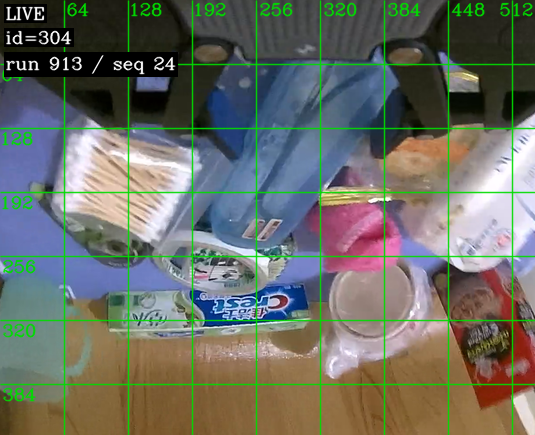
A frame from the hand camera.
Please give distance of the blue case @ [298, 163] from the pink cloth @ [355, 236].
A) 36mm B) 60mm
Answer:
B)
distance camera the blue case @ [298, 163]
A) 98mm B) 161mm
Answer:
B)
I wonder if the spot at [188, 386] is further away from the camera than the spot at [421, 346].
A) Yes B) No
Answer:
B)
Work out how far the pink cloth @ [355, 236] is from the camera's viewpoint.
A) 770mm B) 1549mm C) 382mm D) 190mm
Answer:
D)
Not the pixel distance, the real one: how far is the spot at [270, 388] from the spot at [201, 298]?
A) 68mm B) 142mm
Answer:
B)
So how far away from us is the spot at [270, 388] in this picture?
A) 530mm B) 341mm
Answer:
B)
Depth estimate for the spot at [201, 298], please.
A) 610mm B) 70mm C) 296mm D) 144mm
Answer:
C)
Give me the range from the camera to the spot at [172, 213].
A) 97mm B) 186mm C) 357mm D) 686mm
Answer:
B)
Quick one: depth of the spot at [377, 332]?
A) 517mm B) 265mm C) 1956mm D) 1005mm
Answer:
B)
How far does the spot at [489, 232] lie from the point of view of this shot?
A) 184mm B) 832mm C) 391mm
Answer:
A)
